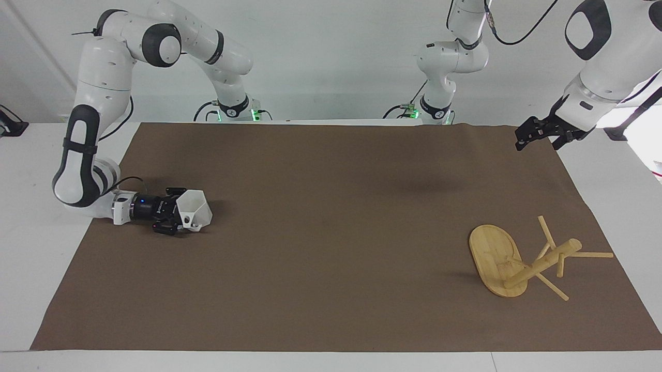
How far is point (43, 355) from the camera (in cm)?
76.8
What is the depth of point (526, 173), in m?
1.129
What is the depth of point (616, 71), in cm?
51.6
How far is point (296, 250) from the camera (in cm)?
93.8
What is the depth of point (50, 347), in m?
0.771
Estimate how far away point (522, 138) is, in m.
0.708
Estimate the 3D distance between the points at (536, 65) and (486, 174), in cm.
109.8
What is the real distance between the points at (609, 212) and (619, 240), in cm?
10.2
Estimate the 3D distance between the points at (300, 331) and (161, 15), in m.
0.896
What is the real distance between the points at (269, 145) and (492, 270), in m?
0.837
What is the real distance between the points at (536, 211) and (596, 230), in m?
0.179
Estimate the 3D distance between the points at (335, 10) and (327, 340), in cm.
140.1
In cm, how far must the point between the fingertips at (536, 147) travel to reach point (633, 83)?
25.3
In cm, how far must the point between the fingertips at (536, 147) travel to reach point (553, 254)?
25.3
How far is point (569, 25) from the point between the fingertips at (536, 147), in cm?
27.7
